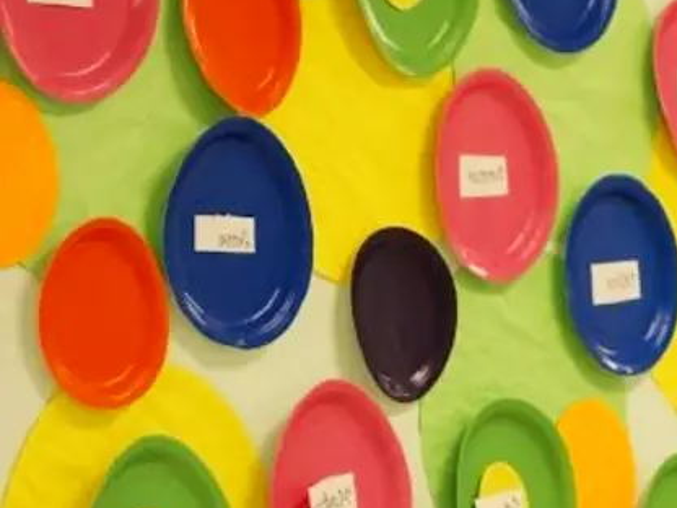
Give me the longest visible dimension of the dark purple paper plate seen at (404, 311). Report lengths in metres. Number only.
0.17
